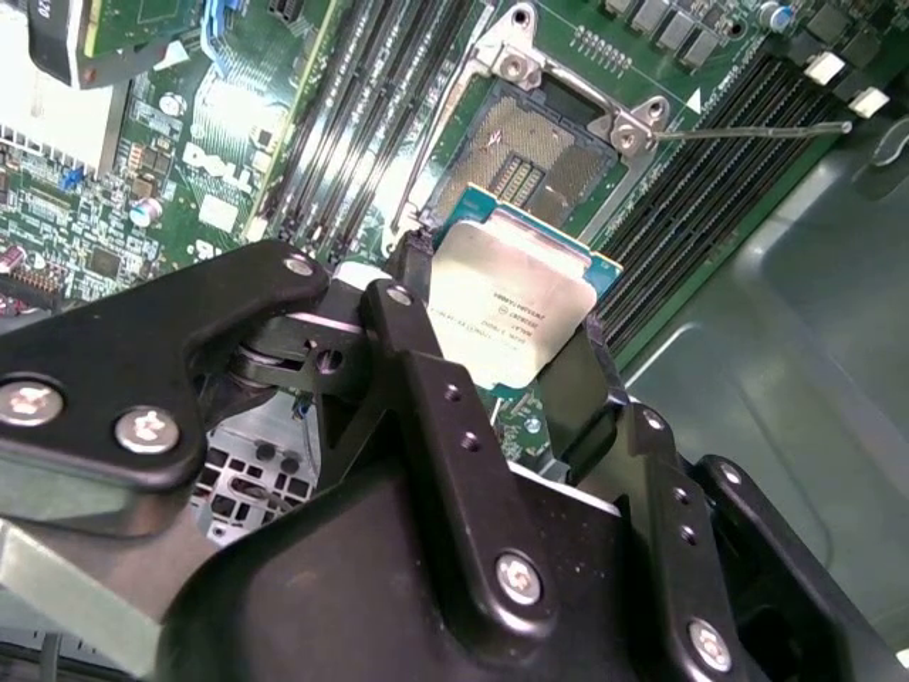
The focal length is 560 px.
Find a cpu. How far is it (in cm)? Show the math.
Position in the image: (519, 291)
Edge pixels: (432, 258), (569, 336)
Apparent size = √((569 - 432)² + (336 - 258)²) = 158 px
True size ≈ 4.3 cm
Depth = focal length · true size / apparent size = 560 · 4.3 / 158 = 15.2 cm
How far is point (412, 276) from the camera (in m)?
0.127
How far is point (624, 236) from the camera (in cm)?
21.8
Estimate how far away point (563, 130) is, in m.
0.197
